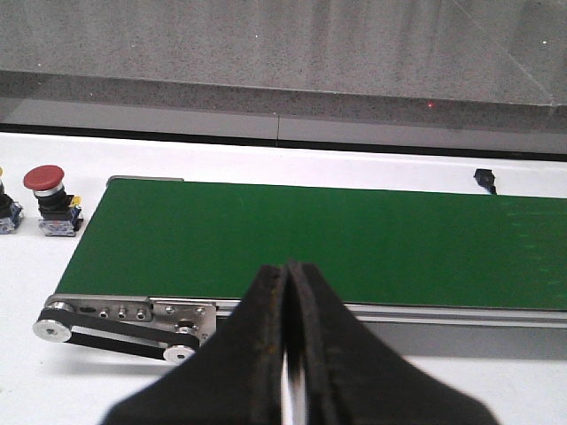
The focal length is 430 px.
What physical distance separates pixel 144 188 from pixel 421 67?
45.8 centimetres

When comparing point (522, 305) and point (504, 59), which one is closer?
point (522, 305)

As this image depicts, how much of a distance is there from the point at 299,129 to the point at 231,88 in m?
0.12

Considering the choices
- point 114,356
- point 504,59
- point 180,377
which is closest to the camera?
point 180,377

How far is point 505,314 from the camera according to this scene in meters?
0.36

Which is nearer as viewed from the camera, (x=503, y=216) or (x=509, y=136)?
(x=503, y=216)

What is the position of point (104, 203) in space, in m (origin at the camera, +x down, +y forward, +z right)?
(0.010, 0.430, -0.177)

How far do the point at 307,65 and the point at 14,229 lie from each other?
441mm

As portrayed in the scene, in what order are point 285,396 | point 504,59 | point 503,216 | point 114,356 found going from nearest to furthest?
point 285,396, point 114,356, point 503,216, point 504,59

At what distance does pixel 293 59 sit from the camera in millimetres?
669

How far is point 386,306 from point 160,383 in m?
0.32

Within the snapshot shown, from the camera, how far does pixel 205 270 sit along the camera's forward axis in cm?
37.2

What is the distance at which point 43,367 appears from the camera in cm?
37.0

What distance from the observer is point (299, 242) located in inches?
15.91

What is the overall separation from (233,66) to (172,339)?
417 millimetres

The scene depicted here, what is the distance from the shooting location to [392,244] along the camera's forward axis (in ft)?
1.34

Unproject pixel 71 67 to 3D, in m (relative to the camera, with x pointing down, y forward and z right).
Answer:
(-0.170, 0.595, -0.289)

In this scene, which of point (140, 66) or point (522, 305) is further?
point (140, 66)

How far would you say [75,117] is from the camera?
2.069 ft

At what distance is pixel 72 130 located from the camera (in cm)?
64.3

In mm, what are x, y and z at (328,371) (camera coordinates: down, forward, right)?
(28, 68, 7)

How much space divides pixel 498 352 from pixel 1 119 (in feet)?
2.30

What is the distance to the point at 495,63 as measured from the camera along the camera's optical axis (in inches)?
27.62
